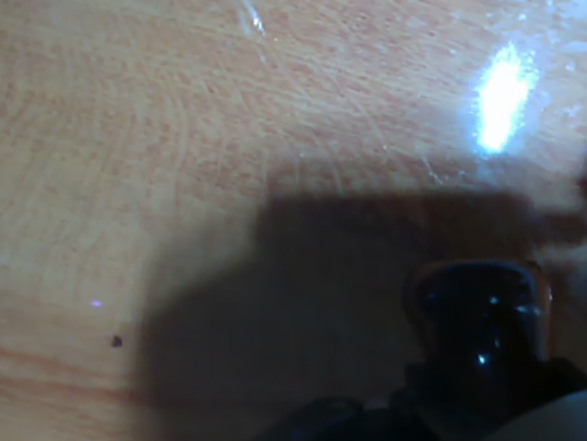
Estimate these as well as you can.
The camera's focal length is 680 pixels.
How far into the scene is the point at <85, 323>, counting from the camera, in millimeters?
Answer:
264 millimeters.
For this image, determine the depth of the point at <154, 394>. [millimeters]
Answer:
263 millimeters.
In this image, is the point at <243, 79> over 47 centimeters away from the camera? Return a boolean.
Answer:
False
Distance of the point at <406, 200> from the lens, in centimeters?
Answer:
24.0 centimeters.
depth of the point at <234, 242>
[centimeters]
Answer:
25.2 centimeters.
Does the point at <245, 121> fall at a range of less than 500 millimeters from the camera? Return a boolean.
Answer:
True
